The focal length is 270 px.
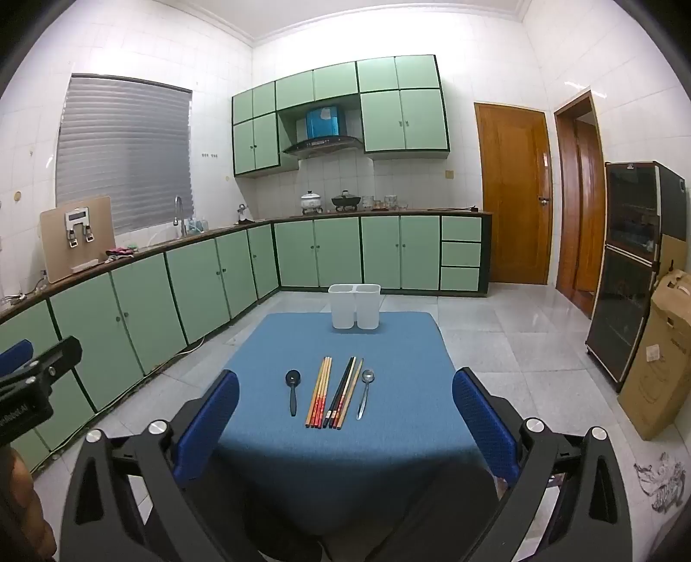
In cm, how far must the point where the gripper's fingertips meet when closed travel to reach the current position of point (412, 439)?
36.6

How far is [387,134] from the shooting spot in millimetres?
2116

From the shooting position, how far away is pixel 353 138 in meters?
2.215

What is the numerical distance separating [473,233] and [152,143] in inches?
118.16

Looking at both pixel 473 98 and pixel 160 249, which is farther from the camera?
pixel 473 98

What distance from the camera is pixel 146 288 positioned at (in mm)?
1310

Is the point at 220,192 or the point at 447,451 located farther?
the point at 220,192

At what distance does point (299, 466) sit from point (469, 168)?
2941 millimetres

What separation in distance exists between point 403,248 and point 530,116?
2.236 meters

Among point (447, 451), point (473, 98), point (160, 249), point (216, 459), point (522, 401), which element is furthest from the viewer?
point (473, 98)

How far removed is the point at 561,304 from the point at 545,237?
84.2cm

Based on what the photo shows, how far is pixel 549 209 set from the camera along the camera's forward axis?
87.35 inches

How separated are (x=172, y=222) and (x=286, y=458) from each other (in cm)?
237.8

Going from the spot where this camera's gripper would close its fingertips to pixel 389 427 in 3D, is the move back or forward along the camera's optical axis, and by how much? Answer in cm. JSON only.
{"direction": "forward", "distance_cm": 30.6}

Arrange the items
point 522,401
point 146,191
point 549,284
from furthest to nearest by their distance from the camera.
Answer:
point 549,284, point 146,191, point 522,401

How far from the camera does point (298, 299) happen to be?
261.3 cm

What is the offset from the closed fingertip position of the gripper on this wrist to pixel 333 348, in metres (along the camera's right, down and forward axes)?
(-0.035, 0.111, 0.588)

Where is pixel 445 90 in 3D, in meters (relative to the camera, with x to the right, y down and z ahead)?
(1.096, -2.241, 2.117)

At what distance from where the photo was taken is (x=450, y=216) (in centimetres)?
214.3

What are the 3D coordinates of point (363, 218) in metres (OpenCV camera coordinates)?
(0.169, -0.698, 2.387)

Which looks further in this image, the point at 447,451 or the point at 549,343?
the point at 549,343

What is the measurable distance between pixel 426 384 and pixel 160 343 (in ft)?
5.425

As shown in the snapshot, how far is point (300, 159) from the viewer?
2.875 meters

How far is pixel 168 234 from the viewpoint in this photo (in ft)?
6.420

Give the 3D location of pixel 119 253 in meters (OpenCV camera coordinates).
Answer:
(-1.356, -0.248, 1.146)

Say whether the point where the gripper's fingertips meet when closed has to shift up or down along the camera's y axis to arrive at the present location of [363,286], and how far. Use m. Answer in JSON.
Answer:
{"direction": "up", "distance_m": 0.062}

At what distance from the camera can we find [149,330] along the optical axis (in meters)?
1.329
